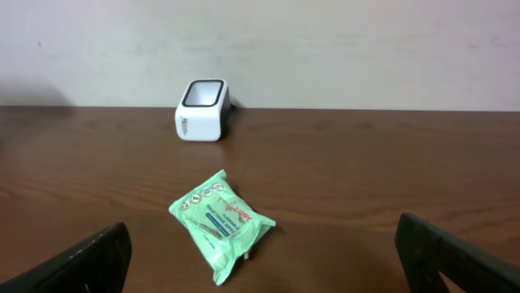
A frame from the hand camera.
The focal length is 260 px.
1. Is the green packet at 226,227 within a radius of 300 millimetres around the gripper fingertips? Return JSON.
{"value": true}
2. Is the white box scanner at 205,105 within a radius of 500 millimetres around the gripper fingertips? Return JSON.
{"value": true}
